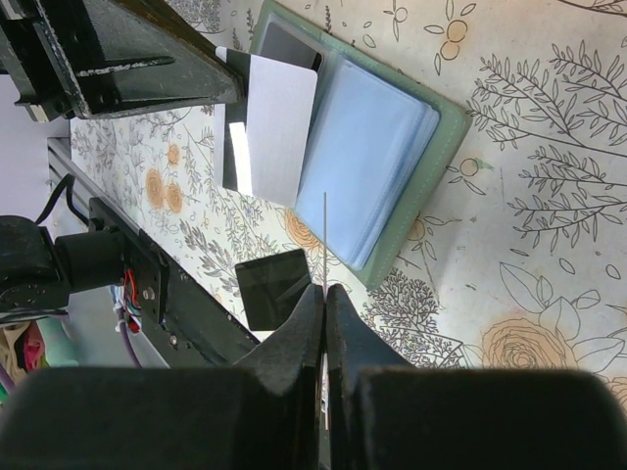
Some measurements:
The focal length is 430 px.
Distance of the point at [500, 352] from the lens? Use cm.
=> 18.8 centimetres
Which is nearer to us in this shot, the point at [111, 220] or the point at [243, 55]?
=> the point at [243, 55]
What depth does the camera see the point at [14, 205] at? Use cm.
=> 68.2 centimetres
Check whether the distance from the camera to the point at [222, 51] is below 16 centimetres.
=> no
